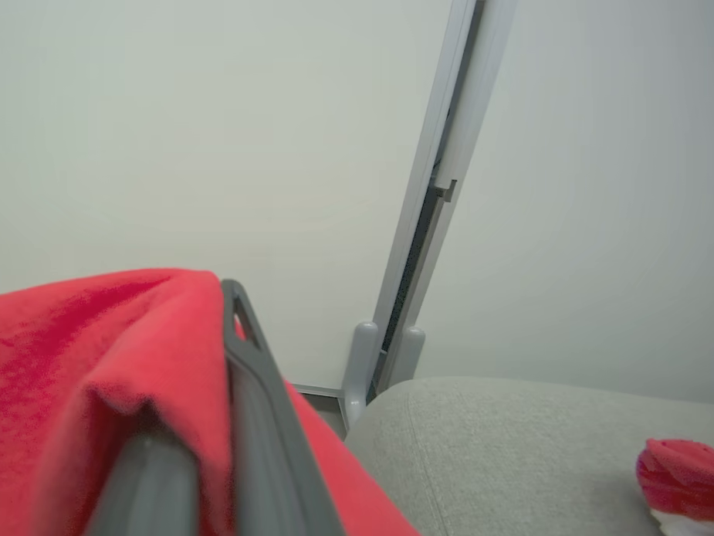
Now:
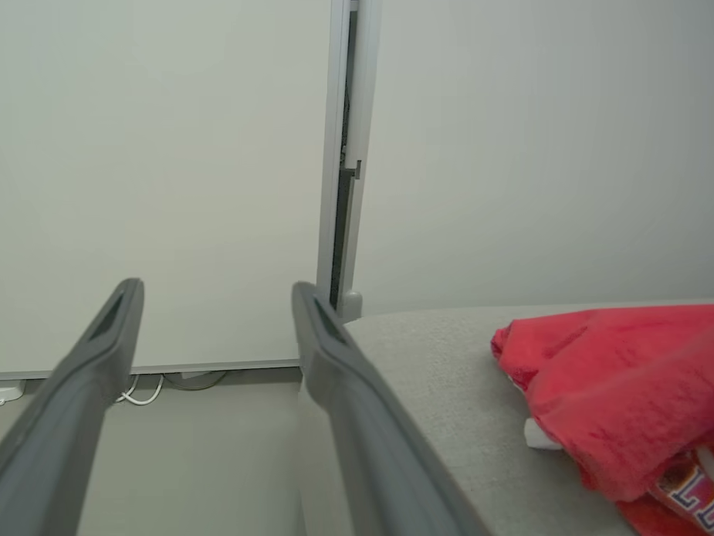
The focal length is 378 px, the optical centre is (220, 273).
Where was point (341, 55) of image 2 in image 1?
[457, 51]
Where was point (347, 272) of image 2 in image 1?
[414, 304]
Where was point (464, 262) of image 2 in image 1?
[553, 316]
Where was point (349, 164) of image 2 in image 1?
[440, 182]
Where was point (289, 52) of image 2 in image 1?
[393, 40]
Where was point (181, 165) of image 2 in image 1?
[243, 157]
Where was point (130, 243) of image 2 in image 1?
[173, 236]
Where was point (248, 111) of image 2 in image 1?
[332, 105]
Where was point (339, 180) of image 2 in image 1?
[425, 197]
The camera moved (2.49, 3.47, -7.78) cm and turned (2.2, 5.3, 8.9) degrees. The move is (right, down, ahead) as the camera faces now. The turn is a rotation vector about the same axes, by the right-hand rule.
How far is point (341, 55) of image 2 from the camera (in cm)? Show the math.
Match in image 1: (457, 51)
Lens distortion: too large to triangulate
Estimated depth ≈ 59.7 cm
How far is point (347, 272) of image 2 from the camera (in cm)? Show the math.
Match in image 1: (414, 304)
Lens distortion: small
Without the rotation = (414, 304) rotated by (-2.2, -5.3, -8.9) degrees = (376, 290)
Disparity in x = 376 - 347 = 29 px
Pixels from centre = 376 - 220 = 156 px
Depth = (focal length × move right - pixels from centre × move ahead) / disparity = (378 × 2.49 - 156 × (-7.78)) / 29 = (941.22 - (-1213.68)) / 29 = 2154.9 / 29 = 74.3 cm
